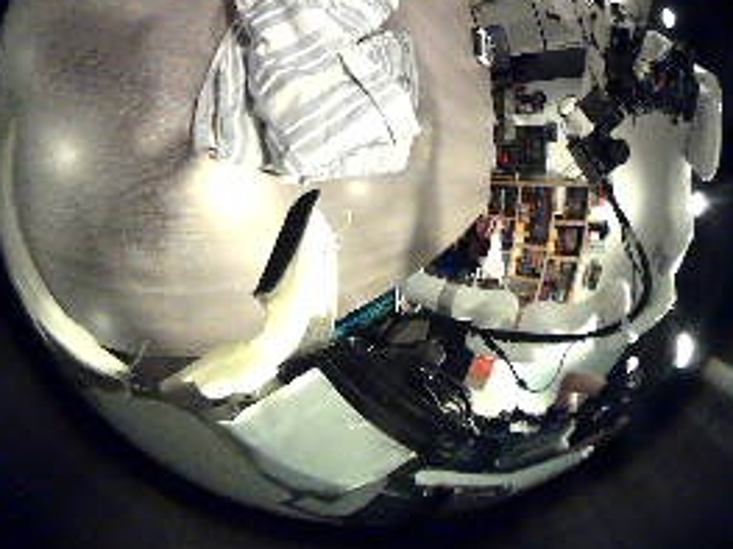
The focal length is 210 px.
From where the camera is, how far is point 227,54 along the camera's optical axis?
0.301 feet

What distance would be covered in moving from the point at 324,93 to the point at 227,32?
5.17 inches

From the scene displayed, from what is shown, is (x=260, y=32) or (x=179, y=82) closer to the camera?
(x=260, y=32)

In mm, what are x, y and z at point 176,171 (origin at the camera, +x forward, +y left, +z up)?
(144, 180, 66)

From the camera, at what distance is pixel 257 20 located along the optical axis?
0.068m

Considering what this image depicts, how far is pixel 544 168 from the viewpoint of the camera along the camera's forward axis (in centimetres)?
167.4

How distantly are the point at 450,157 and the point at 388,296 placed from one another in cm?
42.7

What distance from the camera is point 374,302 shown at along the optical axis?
0.616 metres

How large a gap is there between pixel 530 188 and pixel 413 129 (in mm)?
2545

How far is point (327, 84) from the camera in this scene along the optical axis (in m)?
0.121

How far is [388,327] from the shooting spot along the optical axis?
709 millimetres

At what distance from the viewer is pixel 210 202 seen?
181 millimetres

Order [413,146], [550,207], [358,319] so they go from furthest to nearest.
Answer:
[550,207]
[358,319]
[413,146]

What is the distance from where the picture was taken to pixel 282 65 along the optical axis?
99 mm

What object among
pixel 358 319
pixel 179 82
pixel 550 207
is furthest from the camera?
pixel 550 207

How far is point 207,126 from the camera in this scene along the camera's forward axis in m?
0.123

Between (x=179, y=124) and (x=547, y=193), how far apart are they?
9.132ft

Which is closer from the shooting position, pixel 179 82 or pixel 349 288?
pixel 179 82

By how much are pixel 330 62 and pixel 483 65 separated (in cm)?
100.7

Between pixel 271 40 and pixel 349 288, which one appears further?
pixel 349 288

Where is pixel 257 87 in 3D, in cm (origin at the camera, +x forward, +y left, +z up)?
(11.0, 9.4, 13.4)

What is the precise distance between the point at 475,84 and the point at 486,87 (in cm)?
21.1

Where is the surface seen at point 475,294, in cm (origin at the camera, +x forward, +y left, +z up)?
(56.0, -27.3, -7.4)
